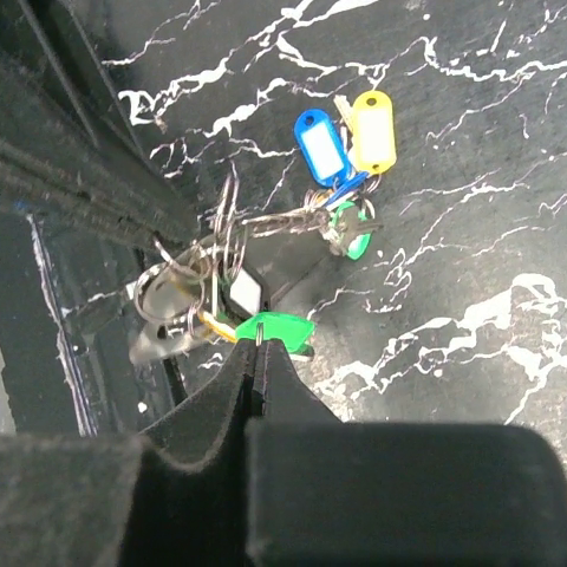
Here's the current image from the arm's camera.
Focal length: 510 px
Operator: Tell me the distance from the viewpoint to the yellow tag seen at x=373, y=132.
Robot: 28.0 centimetres from the camera.
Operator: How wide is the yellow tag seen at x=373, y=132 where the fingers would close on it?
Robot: Around 2.2 centimetres, I'd say.
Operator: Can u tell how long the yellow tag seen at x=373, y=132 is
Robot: Somewhere around 4.6 centimetres.
